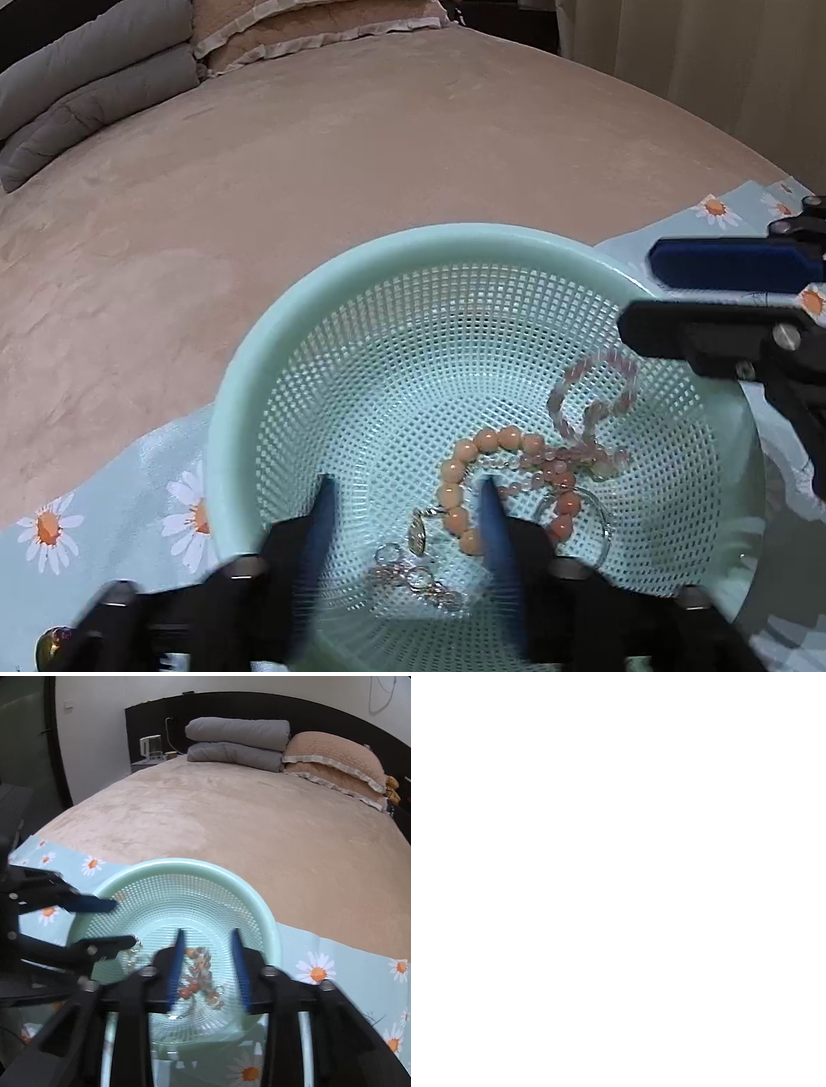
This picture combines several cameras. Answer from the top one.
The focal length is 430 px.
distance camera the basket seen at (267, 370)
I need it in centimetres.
Depth: 15.2 cm.
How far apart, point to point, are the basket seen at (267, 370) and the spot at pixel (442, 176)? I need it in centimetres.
Close to 28.9 cm.
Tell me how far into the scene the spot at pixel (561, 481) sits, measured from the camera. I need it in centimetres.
Somewhere near 18.9 cm.
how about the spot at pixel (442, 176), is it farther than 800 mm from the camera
Nope.
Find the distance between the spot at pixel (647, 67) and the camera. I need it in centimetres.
About 101.9 cm.
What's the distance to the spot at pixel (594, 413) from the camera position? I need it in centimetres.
The depth is 21.2 cm.
